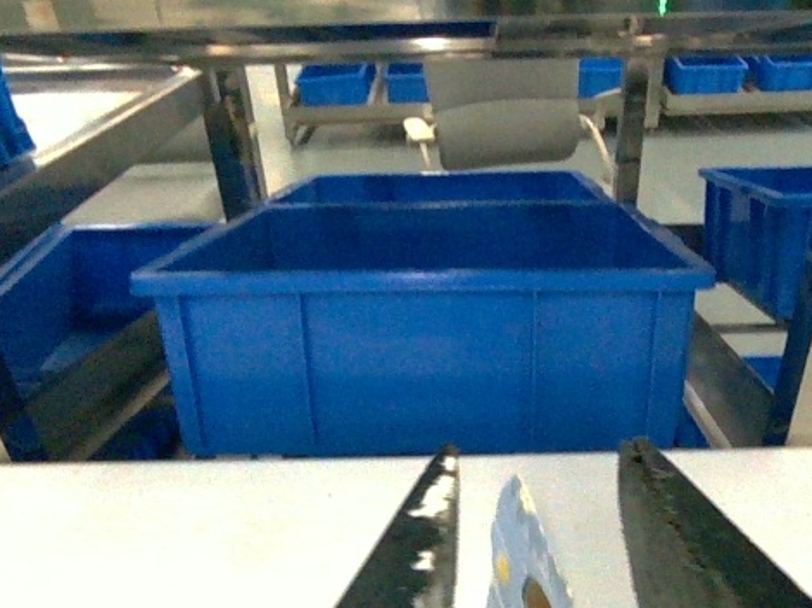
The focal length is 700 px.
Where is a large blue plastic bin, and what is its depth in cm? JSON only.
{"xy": [334, 330], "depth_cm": 57.1}
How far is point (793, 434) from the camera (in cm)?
52.5
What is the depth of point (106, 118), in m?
0.858
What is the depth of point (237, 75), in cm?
108.8
